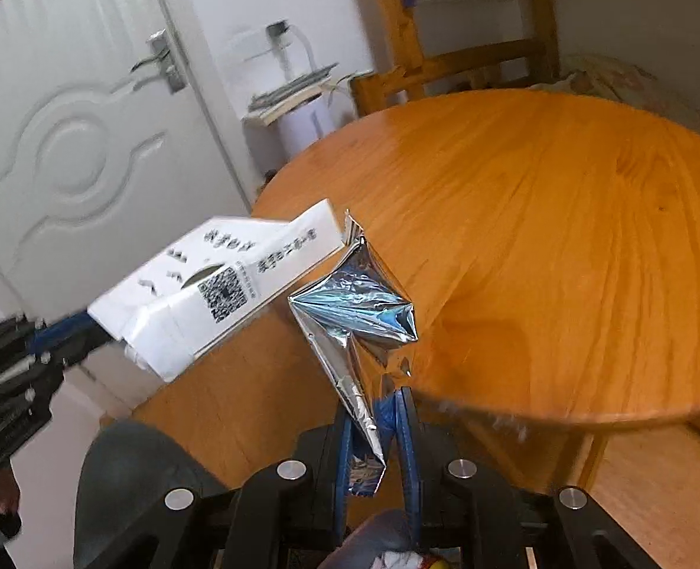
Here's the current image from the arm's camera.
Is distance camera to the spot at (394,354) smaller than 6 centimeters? No
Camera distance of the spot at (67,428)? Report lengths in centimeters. 99.4 centimeters
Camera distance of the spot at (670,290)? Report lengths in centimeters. 17.3 centimeters
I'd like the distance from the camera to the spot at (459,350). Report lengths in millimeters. 198 millimeters
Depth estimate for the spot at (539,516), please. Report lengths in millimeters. 57 millimeters
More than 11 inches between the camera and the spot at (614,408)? No
